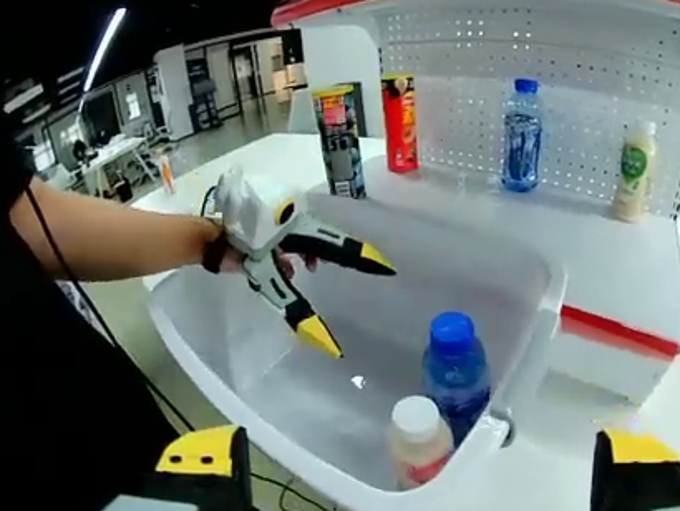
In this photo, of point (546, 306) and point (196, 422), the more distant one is point (196, 422).
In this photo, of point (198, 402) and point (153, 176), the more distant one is point (153, 176).
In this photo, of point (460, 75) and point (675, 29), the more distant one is point (460, 75).
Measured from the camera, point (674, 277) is 30.6 centimetres away.
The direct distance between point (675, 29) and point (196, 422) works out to 193.8 centimetres.
